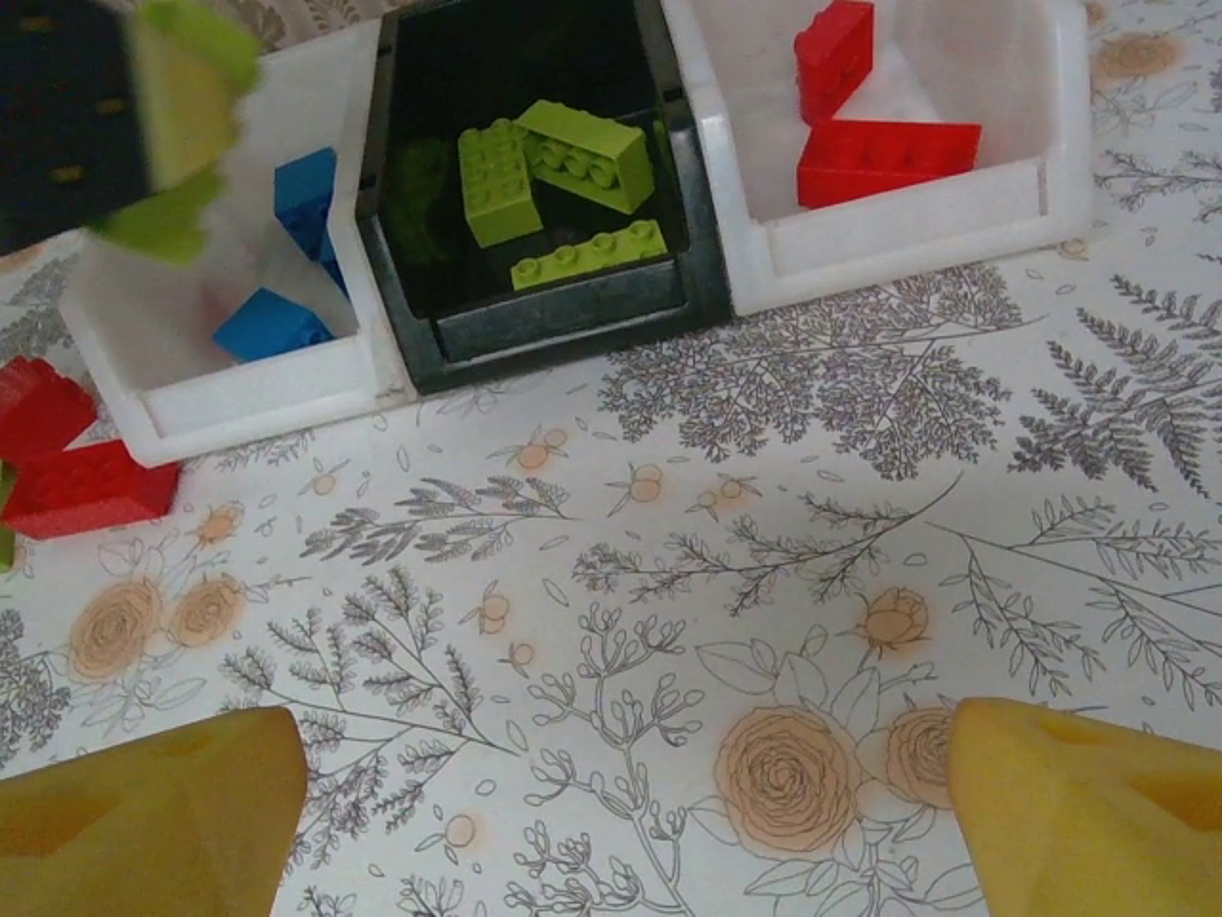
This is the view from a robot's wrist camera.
Not the length, the width: how wide is the green lego @ (596, 157)?

35 millimetres

Identify the one closer to the camera: the blue lego @ (302, 180) or the red lego @ (850, 161).

The red lego

please estimate depth for the green lego @ (596, 157)

325 millimetres

